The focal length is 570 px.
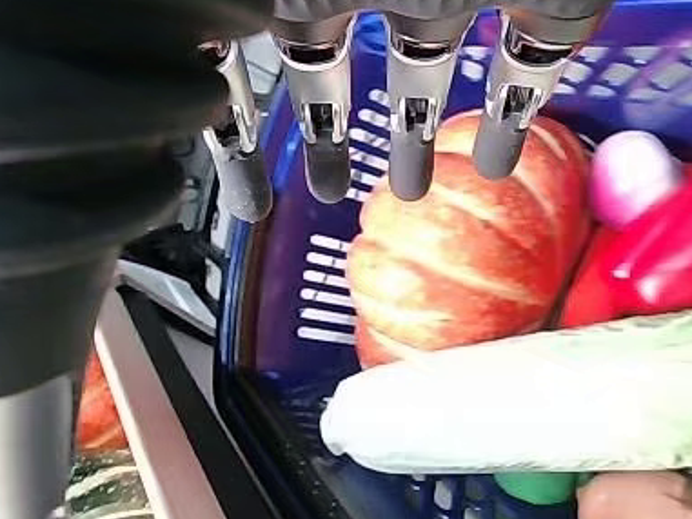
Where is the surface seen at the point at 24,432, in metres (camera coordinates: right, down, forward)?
(-0.037, 0.020, 0.066)

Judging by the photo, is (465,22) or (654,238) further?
(654,238)

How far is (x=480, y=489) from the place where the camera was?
32.7 cm

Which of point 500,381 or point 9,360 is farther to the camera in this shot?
point 500,381

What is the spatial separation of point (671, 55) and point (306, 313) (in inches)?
12.28

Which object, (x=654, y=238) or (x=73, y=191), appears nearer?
(x=73, y=191)

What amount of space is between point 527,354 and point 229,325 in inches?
10.36

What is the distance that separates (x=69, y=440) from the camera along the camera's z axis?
0.073 m

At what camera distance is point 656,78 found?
0.287 meters

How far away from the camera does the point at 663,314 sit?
0.853ft

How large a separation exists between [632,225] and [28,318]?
29.5 centimetres

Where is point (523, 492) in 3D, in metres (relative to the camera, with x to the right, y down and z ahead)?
(0.104, 0.136, 0.315)

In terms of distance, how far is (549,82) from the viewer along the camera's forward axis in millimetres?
141

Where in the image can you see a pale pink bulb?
(632, 173)

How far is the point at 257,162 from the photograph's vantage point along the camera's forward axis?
0.183m

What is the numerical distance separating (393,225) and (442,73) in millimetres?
194

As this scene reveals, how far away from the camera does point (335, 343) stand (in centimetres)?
49.6

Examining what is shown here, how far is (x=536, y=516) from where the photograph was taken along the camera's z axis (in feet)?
1.008
